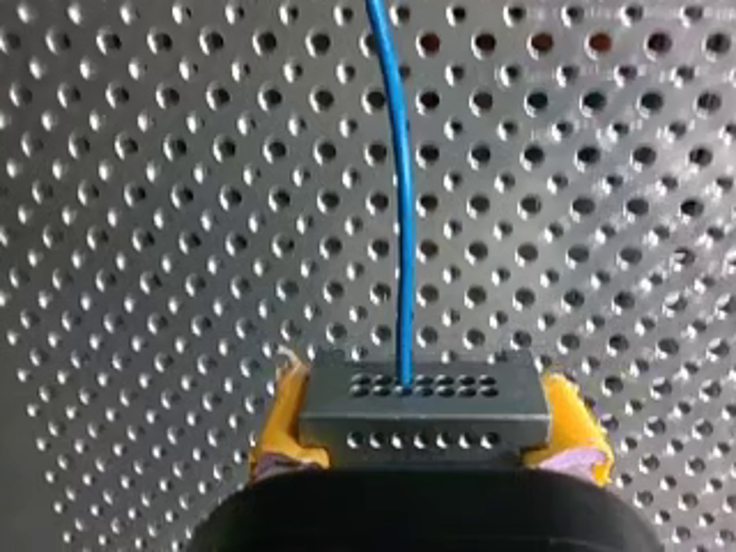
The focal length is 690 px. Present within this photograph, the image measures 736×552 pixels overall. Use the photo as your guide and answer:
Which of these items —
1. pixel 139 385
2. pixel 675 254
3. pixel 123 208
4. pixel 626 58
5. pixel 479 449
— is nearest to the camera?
pixel 479 449

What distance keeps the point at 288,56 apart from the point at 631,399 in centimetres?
19.9

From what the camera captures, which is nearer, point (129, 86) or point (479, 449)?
point (479, 449)

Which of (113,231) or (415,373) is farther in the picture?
(113,231)

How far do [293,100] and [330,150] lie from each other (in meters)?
0.02

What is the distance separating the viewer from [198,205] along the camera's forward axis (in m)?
0.29

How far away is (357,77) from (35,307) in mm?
181

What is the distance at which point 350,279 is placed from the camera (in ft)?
0.96

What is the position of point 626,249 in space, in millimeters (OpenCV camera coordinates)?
(103, -11, 271)

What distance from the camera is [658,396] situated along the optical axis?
0.29 m

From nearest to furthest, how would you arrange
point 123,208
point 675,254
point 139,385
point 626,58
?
1. point 626,58
2. point 675,254
3. point 123,208
4. point 139,385

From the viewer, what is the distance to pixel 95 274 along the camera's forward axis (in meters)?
0.31

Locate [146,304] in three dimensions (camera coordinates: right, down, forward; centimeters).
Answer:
(-9.7, 1.3, 31.3)

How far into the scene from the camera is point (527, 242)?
0.896 ft

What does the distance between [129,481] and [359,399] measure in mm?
283

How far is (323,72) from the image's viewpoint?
0.26 metres

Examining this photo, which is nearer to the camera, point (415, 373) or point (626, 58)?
point (415, 373)

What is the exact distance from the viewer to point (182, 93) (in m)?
0.27

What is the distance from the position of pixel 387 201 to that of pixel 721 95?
0.13 meters

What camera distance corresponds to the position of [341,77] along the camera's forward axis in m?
0.26

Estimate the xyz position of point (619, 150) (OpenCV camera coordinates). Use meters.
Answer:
(0.094, -0.047, 0.254)

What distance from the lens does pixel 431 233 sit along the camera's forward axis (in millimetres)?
278

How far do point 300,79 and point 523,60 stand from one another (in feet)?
0.27
